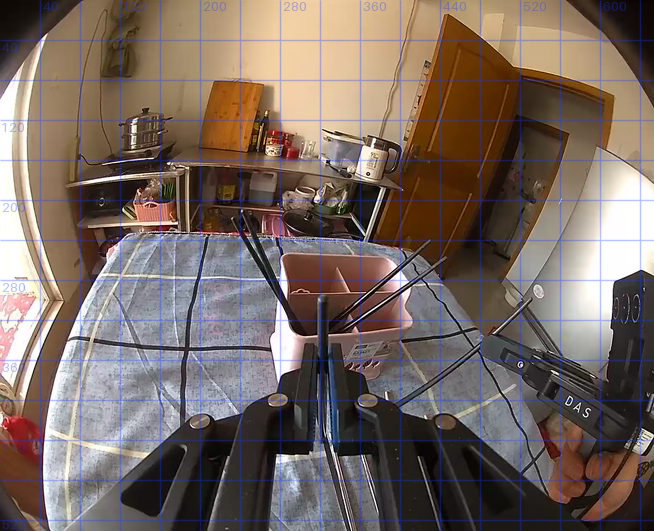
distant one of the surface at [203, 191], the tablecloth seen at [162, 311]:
The surface at [203, 191].
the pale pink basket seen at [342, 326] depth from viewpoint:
0.28 m.
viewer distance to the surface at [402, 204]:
1.46 m.
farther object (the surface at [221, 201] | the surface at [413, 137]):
The surface at [221, 201].
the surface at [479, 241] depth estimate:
3.00 m.
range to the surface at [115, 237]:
1.11 m.
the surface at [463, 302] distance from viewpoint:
1.92 m.
